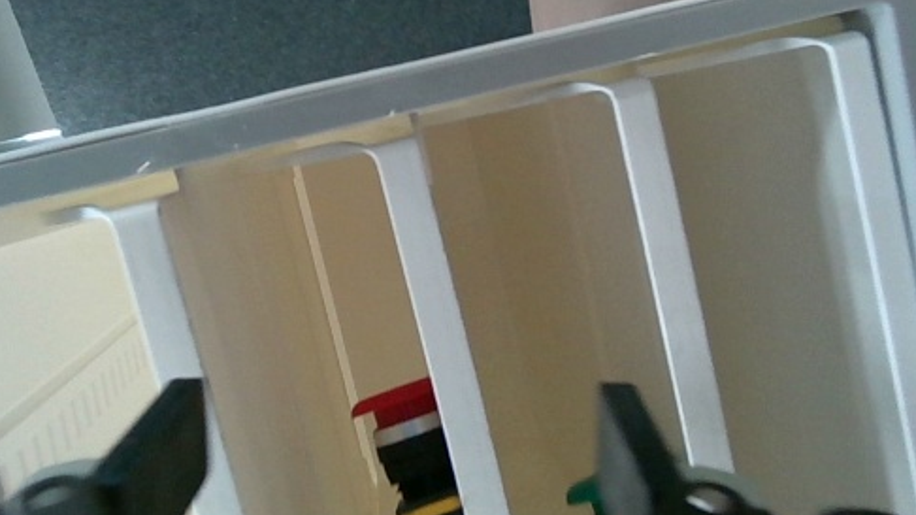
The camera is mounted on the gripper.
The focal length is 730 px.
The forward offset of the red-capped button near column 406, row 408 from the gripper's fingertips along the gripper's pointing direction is 3.6in.
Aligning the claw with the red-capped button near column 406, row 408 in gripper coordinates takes 0.2in to the left and 1.5in down.
